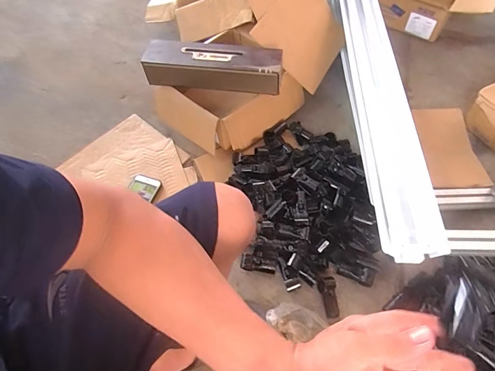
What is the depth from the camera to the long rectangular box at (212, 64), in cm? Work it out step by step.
Edges: (141, 60), (282, 71)
Real size across the line of sight ≈ 39.4 cm
Apparent size = sqrt((282 - 141)^2 + (71 - 60)^2) = 141 px
Focal length ≈ 340 px
Depth = focal length * real size / apparent size = 340 * 39.4 / 141 = 95.0 cm
